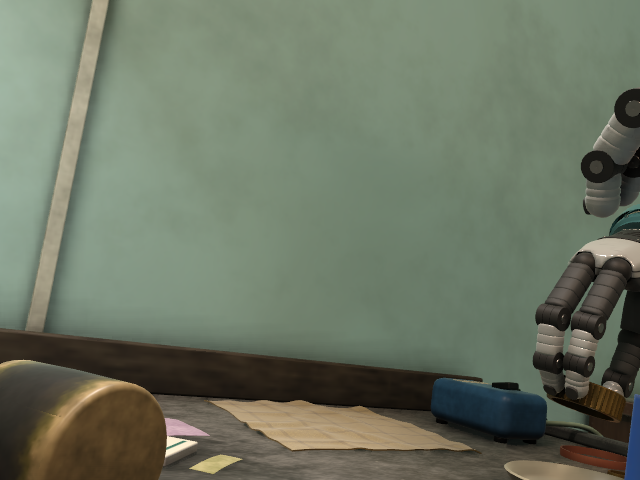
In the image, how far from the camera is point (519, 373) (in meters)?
0.93

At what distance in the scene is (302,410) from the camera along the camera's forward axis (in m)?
0.64

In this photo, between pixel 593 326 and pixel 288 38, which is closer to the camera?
pixel 593 326

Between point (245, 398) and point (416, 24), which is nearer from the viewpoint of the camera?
point (245, 398)

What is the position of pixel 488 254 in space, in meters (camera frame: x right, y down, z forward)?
(0.255, 0.022, 0.907)

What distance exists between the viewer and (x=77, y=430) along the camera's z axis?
8.62 inches

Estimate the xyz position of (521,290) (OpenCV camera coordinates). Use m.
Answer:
(0.316, 0.079, 0.939)

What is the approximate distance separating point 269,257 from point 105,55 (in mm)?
288

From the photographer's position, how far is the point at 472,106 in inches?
35.64

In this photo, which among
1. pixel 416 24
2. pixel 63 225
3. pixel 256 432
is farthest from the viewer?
pixel 416 24

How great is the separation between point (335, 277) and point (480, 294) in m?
0.26

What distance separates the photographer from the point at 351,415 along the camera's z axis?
0.65 metres

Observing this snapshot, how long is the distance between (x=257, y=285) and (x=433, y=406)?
250 millimetres

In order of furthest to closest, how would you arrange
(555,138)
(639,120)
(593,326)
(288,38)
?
(555,138)
(288,38)
(593,326)
(639,120)

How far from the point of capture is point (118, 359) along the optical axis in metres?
0.60

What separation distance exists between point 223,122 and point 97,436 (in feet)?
1.71

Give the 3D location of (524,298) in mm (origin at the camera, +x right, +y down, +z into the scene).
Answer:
(322, 92, 942)

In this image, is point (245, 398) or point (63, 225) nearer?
point (63, 225)

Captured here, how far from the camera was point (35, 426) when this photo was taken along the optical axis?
218 mm

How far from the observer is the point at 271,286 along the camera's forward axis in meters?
0.72

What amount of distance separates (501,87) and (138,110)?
569mm

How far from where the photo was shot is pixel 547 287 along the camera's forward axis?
96.9cm

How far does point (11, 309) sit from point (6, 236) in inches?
2.81
